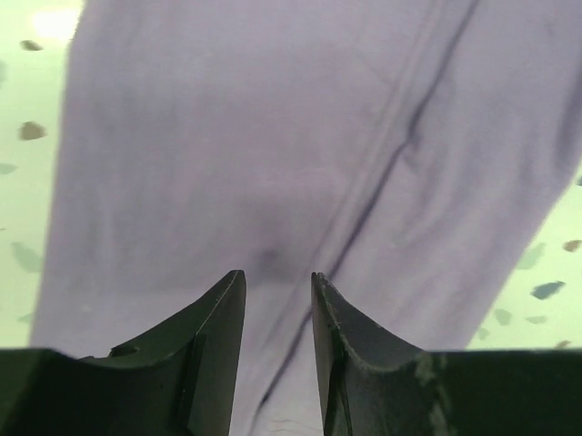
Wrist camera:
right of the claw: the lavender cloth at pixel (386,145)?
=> Yep.
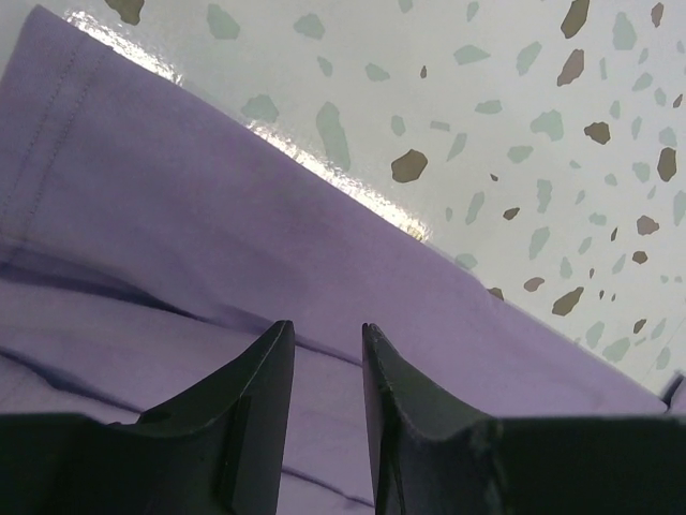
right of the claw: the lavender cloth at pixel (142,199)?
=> Nope.
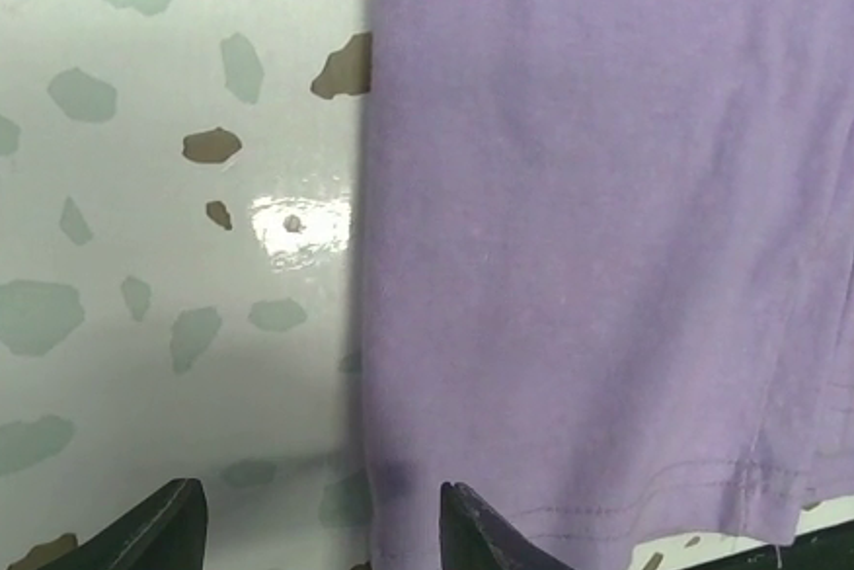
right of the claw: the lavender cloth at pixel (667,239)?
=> Yep.
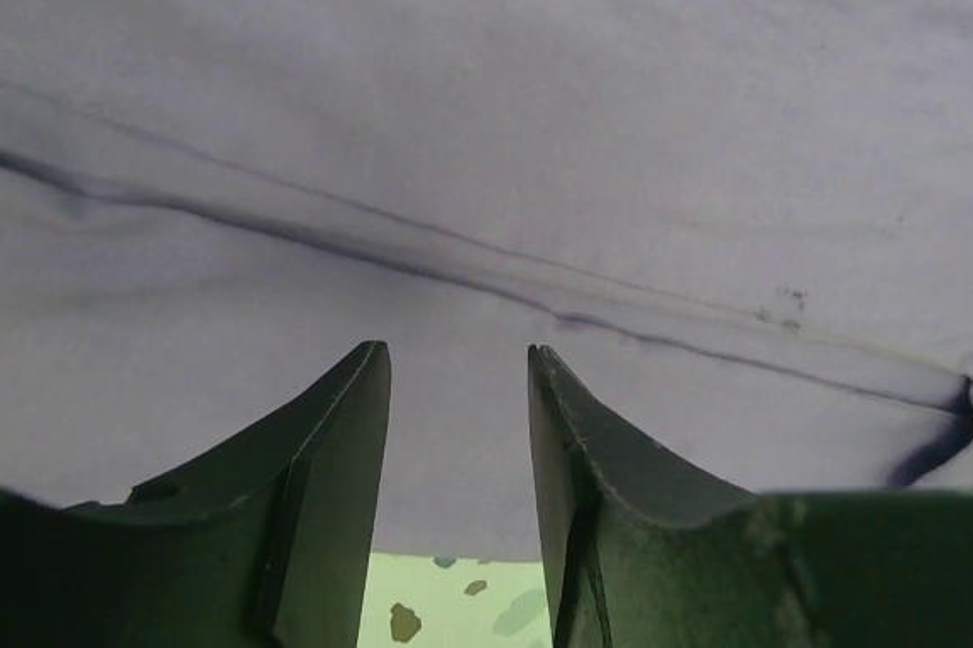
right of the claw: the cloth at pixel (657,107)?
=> Yep.
